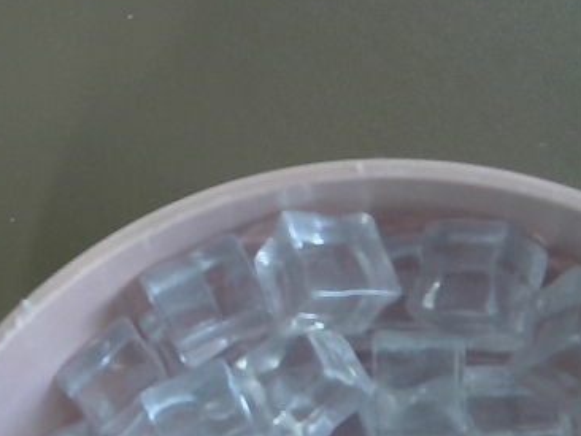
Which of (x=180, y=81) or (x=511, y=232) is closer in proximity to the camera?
(x=511, y=232)

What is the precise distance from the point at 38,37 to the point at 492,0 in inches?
5.77

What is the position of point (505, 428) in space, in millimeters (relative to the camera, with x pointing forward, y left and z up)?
(174, -49, -49)

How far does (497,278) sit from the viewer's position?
0.538ft

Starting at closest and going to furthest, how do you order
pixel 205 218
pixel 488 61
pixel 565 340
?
pixel 205 218
pixel 565 340
pixel 488 61

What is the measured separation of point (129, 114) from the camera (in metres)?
0.24

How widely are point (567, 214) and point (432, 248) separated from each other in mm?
33

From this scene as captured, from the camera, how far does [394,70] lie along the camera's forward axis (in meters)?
0.23

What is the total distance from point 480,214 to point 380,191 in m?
0.02

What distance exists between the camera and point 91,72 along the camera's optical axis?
9.34 inches

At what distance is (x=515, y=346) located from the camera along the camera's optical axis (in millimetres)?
169

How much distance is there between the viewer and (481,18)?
234 mm

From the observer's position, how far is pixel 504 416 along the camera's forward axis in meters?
0.17

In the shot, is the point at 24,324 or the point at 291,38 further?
the point at 291,38

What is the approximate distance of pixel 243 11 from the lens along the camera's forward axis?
236 millimetres

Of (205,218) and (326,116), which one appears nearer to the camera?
(205,218)

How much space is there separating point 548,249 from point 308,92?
0.10 metres

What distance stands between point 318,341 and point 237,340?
18 mm

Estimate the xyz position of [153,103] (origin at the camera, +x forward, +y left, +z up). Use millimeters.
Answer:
(237, 45, 37)

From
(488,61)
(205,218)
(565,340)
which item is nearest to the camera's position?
(205,218)

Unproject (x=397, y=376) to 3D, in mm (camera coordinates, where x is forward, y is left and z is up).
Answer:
(172, -25, -37)

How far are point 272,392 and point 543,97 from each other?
0.425ft

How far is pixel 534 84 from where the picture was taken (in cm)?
23.4
